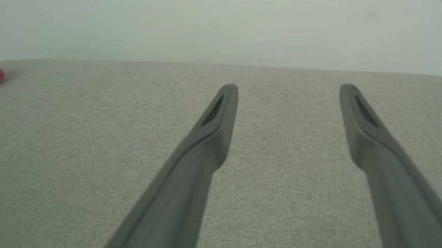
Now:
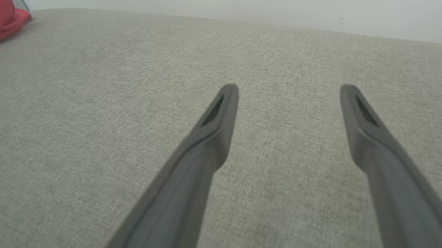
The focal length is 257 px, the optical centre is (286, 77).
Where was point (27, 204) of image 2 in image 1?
[64, 174]
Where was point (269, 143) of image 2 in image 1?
hidden
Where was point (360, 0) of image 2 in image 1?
[269, 42]
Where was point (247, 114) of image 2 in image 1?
[191, 116]
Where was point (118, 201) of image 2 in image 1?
[122, 164]
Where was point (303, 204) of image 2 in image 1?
hidden
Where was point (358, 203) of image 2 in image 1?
[247, 146]
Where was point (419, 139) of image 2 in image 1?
[282, 118]
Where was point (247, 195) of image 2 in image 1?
hidden
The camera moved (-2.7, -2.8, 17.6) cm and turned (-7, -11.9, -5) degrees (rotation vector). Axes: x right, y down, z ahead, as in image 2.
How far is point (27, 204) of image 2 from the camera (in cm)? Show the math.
In image 1: (64, 174)
Lens distortion: too large to triangulate
Depth ~ 14.9 cm
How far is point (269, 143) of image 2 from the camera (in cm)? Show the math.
In image 1: hidden, so can't triangulate
Depth ~ 17.8 cm
